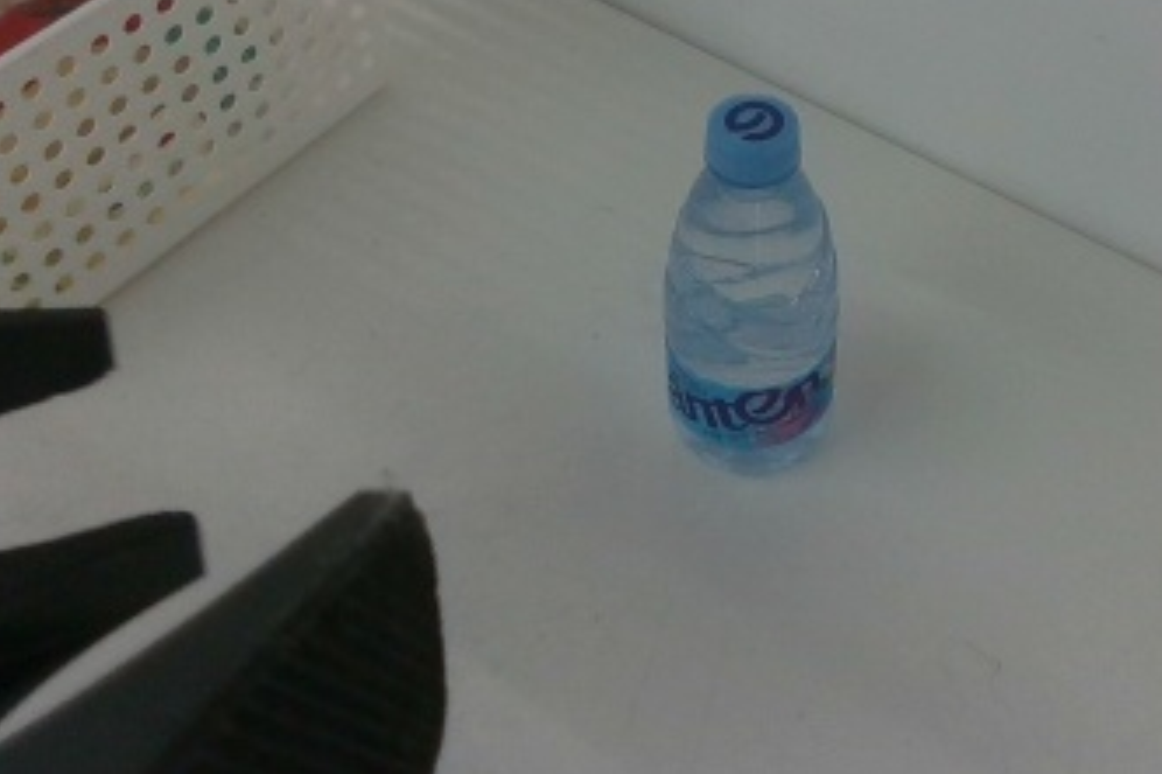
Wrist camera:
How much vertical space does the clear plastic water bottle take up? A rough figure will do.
About 17 cm

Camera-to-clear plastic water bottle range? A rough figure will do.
About 54 cm

